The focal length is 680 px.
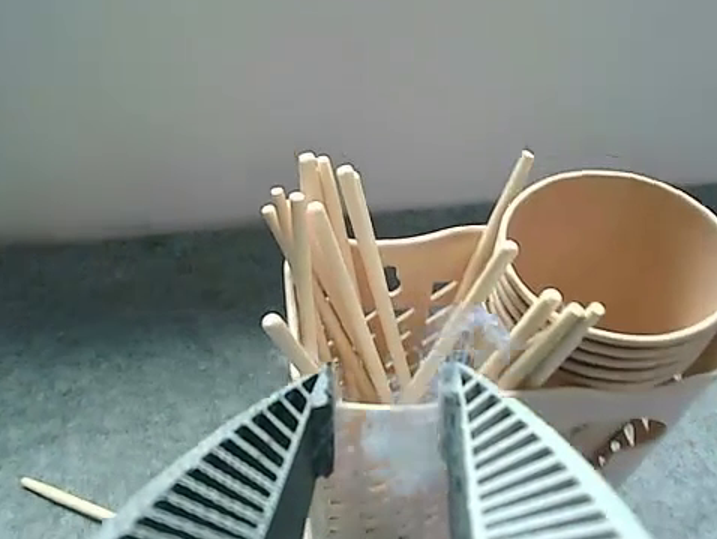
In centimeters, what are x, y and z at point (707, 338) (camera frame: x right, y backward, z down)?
(10.2, -19.7, 2.0)

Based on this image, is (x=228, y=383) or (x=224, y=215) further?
(x=224, y=215)

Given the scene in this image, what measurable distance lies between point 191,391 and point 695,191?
401mm

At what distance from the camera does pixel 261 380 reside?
391 mm

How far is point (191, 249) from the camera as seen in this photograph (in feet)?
1.518

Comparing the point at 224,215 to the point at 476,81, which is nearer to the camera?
the point at 476,81

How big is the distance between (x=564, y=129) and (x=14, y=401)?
0.386 metres

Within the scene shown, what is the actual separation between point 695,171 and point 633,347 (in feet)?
1.264

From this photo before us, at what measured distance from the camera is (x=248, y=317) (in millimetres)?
423

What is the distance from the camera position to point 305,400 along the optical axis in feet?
0.411

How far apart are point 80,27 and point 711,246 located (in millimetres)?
322

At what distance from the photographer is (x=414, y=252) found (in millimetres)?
256

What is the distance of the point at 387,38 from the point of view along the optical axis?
398 millimetres

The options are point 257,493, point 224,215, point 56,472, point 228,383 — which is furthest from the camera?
point 224,215

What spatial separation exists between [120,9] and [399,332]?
0.232m

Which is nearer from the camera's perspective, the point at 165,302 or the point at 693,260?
the point at 693,260

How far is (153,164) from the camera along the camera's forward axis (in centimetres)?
43.3

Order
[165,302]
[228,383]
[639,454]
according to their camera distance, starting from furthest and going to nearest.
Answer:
[165,302], [228,383], [639,454]

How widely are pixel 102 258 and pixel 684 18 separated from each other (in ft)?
1.319

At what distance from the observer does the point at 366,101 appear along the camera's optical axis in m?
0.427

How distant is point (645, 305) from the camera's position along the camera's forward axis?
25.3cm

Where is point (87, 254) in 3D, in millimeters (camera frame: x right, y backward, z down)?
(-182, -458, -10)

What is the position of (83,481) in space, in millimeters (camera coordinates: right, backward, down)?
(-140, -347, 108)
